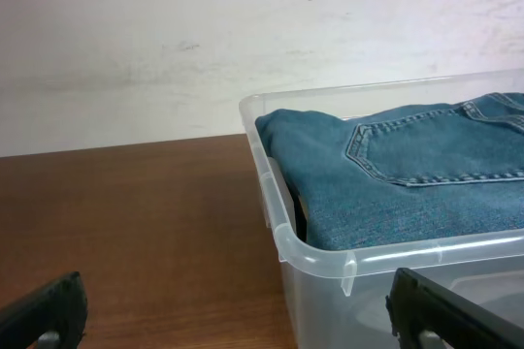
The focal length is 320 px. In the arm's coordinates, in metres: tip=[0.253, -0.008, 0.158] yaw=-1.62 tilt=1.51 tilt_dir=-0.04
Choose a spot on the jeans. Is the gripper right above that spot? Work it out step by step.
Jeans: at (415, 173)
Where the gripper would land: below the picture
Error right in the picture ≈ 0.136 m
Error up in the picture ≈ 0.151 m
Picture right, in the arm's axes = (cos(yaw), sin(yaw)) = (cos(-1.62), sin(-1.62)) = (-0.049, -0.999)
Picture up, in the arm's axes = (-sin(yaw), cos(yaw)) = (0.999, -0.049)
Move = error right × picture right + error up × picture up = 0.136 × (-0.049, -0.999) + 0.151 × (0.999, -0.049) = (0.144, -0.143) m
Target = tip + move = (0.253, -0.008) + (0.144, -0.143) = (0.397, -0.151) m
Length of the move = √(0.144² + (-0.143)²) = 0.203 m
Lined up (within 0.02 m)? 0.203 ≥ 0.02, so no
